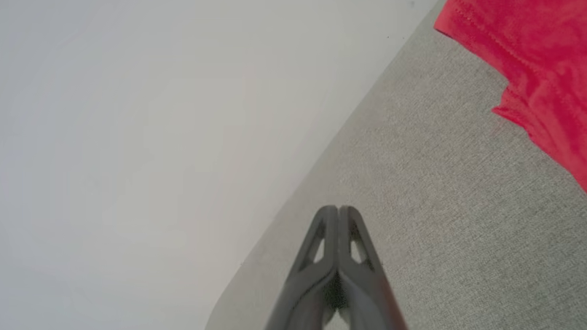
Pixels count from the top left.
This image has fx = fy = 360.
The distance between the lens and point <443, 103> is 0.263 meters.
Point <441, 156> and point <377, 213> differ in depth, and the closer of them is point <441, 156>.
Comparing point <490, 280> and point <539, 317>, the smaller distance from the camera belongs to point <539, 317>.
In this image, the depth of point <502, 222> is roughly 0.182 meters.
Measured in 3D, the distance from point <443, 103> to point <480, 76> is 0.034 meters.
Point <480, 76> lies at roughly 0.236 meters from the camera.
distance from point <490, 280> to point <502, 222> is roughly 0.031 meters
